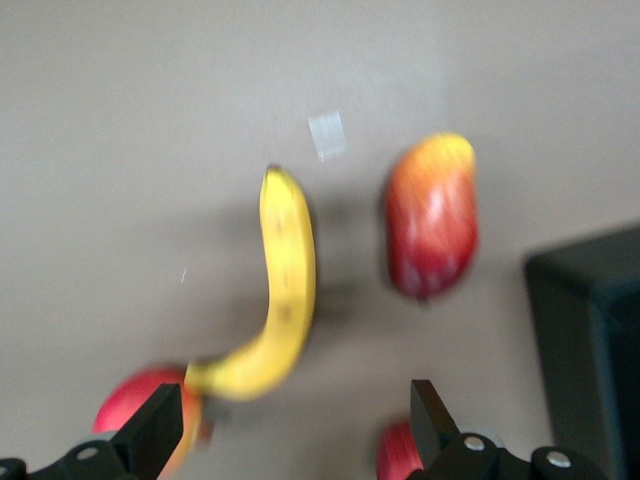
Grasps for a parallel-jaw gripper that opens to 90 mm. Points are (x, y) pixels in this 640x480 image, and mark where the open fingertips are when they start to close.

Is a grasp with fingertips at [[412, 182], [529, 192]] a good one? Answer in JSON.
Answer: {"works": false, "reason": "finger_hits_object"}

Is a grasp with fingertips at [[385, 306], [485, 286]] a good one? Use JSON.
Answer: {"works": false, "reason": "slips"}

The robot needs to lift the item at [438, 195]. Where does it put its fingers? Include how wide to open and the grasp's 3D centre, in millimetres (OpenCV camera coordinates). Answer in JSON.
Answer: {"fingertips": [[370, 221], [483, 217]], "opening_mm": 84, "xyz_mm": [77, -18, 285]}

